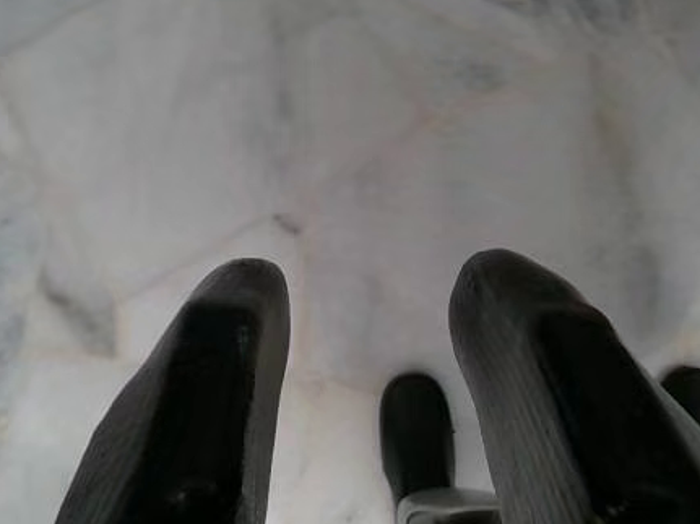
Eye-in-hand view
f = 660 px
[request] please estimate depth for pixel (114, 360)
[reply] 0.694 meters
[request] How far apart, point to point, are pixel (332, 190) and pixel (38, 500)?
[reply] 0.447 meters
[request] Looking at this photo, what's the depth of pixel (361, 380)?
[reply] 0.683 meters
